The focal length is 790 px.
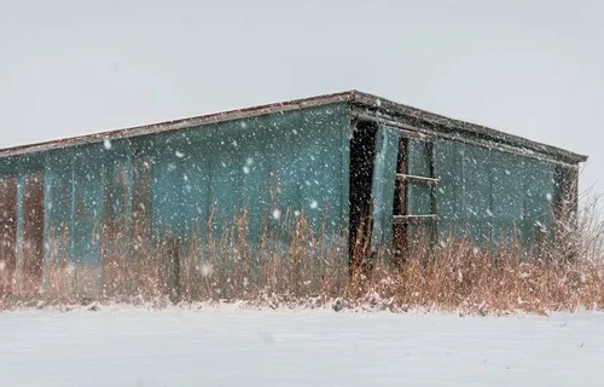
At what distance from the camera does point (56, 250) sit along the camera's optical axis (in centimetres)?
1329

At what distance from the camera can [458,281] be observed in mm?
10655

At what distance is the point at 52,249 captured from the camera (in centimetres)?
1368

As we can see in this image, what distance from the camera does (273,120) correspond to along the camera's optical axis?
11.6 metres

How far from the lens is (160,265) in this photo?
12.4 m

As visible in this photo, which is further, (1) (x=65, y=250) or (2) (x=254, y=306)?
(1) (x=65, y=250)

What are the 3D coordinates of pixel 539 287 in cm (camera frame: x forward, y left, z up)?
(1119, -333, -131)

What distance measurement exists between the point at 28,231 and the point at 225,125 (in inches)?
186

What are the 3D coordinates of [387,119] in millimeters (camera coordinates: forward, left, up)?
(11533, -1237, 1079)

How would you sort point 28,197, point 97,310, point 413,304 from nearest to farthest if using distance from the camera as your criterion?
point 413,304
point 97,310
point 28,197

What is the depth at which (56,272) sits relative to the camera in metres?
13.5

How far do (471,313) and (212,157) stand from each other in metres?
4.78

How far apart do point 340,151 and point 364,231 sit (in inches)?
49.3

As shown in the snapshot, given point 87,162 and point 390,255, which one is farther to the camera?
point 87,162

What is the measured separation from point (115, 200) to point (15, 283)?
2.80 m

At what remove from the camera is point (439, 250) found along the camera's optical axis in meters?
11.4

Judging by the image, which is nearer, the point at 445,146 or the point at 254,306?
the point at 254,306

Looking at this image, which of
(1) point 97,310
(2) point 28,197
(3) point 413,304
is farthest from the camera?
(2) point 28,197

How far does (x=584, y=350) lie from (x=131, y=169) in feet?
28.5

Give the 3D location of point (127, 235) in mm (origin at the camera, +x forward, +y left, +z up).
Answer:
(12892, 2852, -681)

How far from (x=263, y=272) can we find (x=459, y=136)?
4.56 m

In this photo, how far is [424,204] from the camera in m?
12.5

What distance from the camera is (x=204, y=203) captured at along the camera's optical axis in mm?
12153
